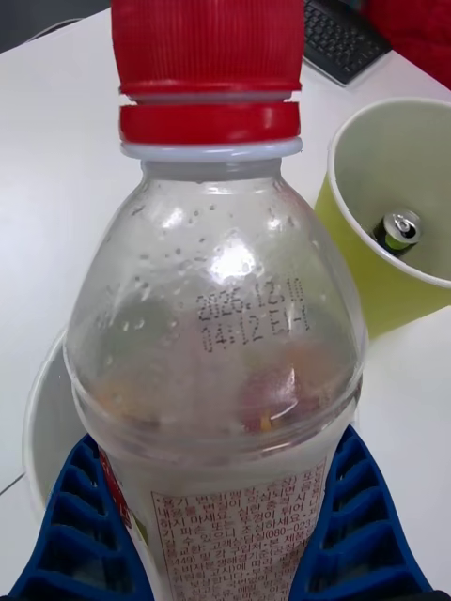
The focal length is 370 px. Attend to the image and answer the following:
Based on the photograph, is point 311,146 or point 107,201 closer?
point 107,201

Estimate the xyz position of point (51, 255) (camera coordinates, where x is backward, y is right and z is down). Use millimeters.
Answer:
(-490, -231, -62)

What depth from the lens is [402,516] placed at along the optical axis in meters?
0.42

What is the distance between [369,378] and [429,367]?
0.09 m

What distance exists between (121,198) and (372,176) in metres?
0.34

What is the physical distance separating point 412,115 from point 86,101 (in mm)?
498

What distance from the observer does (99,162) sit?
0.56m

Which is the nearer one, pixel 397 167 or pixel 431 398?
pixel 397 167

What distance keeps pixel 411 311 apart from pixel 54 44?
73.6 centimetres

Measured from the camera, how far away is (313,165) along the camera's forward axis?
24.17 inches

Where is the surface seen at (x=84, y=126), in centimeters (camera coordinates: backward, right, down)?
(-58.2, -22.3, -28.0)

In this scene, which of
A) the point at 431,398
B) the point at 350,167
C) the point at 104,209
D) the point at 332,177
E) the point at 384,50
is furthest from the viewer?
the point at 384,50

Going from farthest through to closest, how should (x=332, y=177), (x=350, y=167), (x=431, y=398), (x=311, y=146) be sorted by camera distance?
(x=311, y=146) → (x=431, y=398) → (x=350, y=167) → (x=332, y=177)

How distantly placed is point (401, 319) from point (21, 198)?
0.52 metres

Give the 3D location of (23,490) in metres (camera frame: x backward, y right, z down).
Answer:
(-0.373, -0.205, 0.192)

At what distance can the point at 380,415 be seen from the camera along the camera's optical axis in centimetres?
46.4

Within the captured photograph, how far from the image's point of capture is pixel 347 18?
2.522 feet

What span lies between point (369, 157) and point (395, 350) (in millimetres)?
255

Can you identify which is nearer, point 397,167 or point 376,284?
point 376,284

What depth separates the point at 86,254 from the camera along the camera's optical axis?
494 millimetres

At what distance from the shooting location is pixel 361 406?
1.533 feet

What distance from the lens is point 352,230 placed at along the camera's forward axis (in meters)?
0.30

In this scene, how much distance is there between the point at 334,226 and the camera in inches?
12.78
